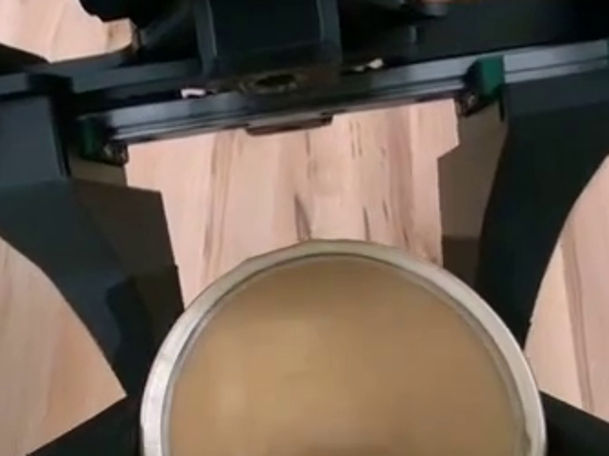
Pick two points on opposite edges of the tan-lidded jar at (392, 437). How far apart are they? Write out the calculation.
Real span ≈ 5.8 cm
Edge pixels: (143, 437), (544, 437)
Apparent span = 544 − 143 = 401 px
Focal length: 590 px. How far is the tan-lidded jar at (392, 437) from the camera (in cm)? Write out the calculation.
Distance = focal length × real span / apparent span = 590 × 5.8 / 401 = 8.5 cm
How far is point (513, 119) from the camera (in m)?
0.100
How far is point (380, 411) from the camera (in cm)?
8.8
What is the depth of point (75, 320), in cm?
37.2
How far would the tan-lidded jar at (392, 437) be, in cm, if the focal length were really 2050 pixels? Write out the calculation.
Distance = focal length × real span / apparent span = 2050 × 5.8 / 401 = 29.7 cm
